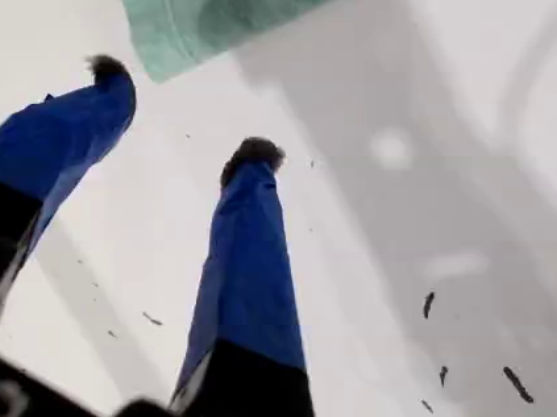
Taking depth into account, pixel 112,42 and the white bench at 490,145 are 142 mm apart.
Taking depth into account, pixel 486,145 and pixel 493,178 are 11 mm apart.
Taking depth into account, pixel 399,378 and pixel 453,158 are 97 mm apart.
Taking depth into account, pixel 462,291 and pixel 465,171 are 45 mm apart.
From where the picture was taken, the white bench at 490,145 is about 205 mm away.
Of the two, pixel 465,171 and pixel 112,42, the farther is pixel 112,42.
